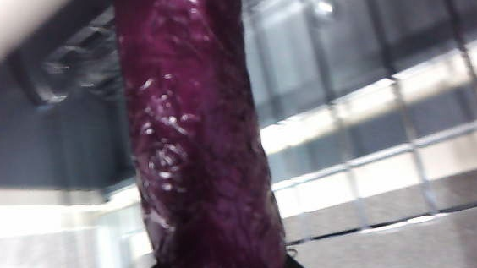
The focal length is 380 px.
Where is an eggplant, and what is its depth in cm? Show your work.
Location: (203, 168)
Edge pixels: (137, 176), (264, 153)
Apparent size = √((264 - 137)² + (176 - 153)²) = 129 px
Physical size ≈ 3.4 cm
Distance from the camera = focal length · physical size / apparent size = 380 · 3.4 / 129 = 10.0 cm
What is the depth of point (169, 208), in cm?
9.7
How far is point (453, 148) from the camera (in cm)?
19.3
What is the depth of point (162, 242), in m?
0.101
